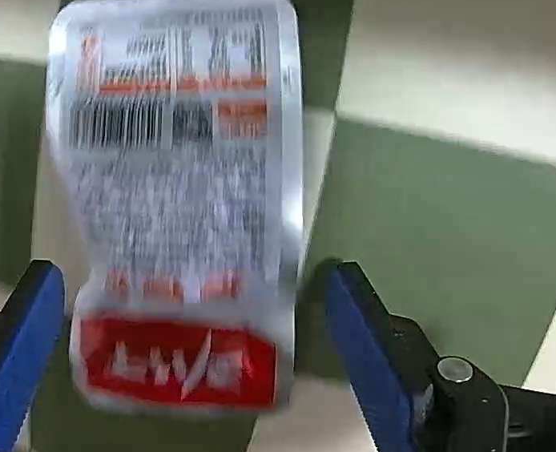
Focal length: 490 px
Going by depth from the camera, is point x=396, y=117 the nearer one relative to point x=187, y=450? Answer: yes
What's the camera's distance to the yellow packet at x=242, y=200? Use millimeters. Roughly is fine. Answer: not in the image
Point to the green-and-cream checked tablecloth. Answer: x=477, y=207
